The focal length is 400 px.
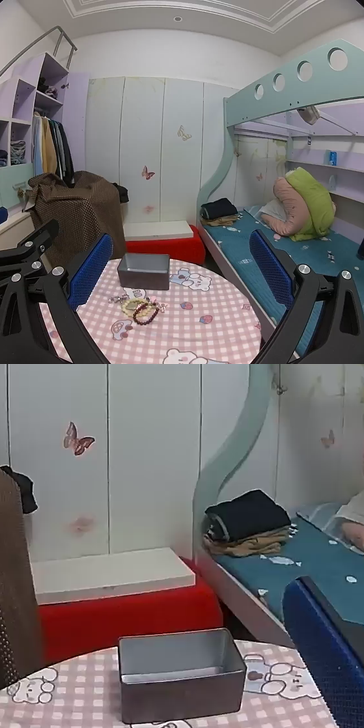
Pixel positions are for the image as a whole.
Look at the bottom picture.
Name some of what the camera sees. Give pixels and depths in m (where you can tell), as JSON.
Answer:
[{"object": "red bench", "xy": [124, 612], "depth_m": 1.435}, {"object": "grey open metal box", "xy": [179, 674]}]

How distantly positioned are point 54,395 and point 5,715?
1298mm

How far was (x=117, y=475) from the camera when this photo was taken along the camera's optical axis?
162.2 centimetres

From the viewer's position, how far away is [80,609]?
1.374 metres

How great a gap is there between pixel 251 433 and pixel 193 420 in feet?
0.897

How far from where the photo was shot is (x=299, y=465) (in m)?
1.887

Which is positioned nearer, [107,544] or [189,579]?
[189,579]

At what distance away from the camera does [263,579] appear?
1426mm

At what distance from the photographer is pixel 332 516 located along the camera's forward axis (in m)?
1.834

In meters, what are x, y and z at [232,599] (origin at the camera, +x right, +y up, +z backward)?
(0.193, -0.205, -1.517)

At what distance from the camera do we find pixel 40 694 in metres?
0.481

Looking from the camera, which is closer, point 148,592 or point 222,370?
point 148,592

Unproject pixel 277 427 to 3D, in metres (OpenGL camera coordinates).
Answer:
(0.451, 0.531, -1.780)

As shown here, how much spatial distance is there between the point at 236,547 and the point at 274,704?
1130 millimetres

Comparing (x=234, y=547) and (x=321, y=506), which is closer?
(x=234, y=547)

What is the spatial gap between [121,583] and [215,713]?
1.041m

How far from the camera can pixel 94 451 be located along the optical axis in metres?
1.555

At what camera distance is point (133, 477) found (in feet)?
5.408
